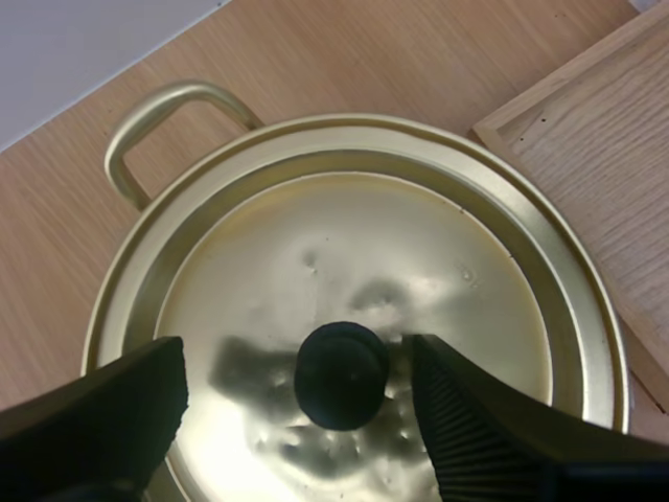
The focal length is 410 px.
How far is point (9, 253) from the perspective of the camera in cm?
21.9

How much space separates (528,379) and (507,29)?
189 millimetres

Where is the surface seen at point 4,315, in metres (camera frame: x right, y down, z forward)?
(-0.179, 0.035, 0.214)

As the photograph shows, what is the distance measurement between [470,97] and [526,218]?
11.0 centimetres

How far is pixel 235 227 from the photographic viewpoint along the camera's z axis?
14.3 cm

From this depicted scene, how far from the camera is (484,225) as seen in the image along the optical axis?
137mm

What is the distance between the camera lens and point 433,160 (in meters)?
0.138

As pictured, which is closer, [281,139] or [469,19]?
[281,139]

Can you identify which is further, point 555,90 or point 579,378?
point 555,90

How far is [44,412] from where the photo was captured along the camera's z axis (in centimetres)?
6.9

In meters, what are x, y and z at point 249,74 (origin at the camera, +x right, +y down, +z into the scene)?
(-0.052, -0.098, 0.226)

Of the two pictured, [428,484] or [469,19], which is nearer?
[428,484]

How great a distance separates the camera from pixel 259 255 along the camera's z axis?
0.140 meters

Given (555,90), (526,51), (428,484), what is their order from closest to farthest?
1. (428,484)
2. (555,90)
3. (526,51)

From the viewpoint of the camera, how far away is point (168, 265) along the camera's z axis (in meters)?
0.140

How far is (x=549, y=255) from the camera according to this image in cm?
13.1

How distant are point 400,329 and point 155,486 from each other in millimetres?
93

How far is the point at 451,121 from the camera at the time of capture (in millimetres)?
215

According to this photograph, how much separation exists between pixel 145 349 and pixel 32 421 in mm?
38

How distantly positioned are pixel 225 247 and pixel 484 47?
0.589 ft

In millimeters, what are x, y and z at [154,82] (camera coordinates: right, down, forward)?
(-107, -95, 229)

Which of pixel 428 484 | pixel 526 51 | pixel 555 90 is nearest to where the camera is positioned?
pixel 428 484

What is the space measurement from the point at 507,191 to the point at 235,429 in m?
0.117
